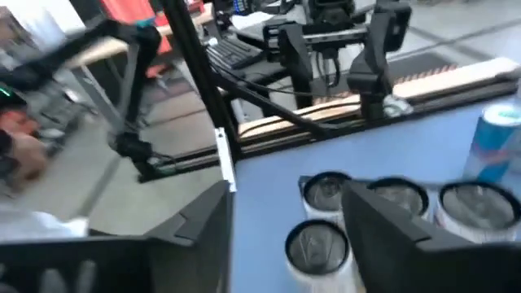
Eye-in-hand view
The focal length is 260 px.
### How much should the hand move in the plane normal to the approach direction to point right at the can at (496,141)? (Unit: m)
Right: 0.328 metres and down: 0.070 metres

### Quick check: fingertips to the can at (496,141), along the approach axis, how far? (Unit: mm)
265 millimetres

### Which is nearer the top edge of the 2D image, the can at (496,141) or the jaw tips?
The can at (496,141)

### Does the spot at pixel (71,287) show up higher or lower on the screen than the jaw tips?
Lower

